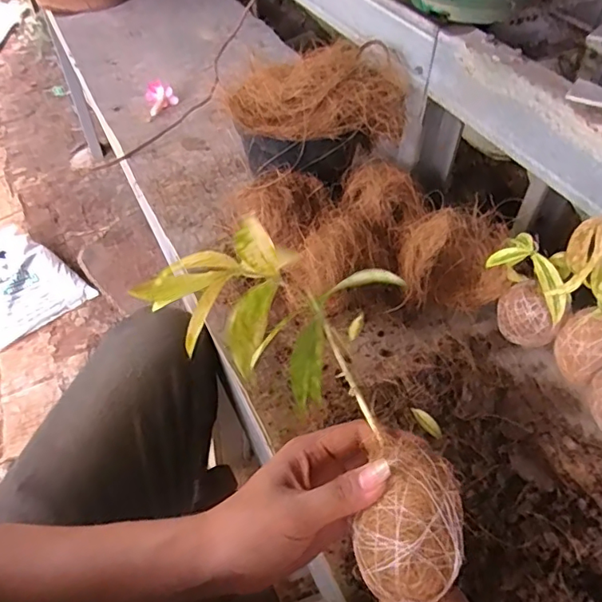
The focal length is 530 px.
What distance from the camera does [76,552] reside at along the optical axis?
0.331 m

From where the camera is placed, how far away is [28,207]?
173.1 centimetres

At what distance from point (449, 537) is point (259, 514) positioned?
0.350 feet

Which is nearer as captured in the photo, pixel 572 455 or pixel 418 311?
pixel 572 455

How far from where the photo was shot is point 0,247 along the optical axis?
1.493 meters

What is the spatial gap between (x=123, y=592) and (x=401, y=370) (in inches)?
12.84

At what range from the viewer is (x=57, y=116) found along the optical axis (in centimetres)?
220.4

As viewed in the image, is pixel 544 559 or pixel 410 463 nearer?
pixel 410 463

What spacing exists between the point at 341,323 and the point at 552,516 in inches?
10.64

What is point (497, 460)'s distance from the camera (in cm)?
47.2

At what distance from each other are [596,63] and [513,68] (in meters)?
0.339

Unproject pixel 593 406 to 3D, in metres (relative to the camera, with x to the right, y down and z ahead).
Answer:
(0.271, 0.098, 0.487)

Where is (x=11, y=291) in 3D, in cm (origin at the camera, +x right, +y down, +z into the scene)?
(-76.2, -2.6, 138.4)

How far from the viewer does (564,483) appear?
0.467m

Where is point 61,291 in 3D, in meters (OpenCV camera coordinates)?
(-0.650, -0.025, 1.424)

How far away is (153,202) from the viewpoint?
743 millimetres

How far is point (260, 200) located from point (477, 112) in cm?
25.1

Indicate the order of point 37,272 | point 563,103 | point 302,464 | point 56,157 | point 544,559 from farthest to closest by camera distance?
point 56,157 → point 37,272 → point 563,103 → point 544,559 → point 302,464

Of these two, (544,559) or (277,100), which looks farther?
(277,100)

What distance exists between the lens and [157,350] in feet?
1.783

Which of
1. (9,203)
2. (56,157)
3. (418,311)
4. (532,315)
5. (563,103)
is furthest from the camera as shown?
(56,157)

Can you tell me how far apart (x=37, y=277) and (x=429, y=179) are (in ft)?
3.715

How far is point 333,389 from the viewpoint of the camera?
53.6 centimetres
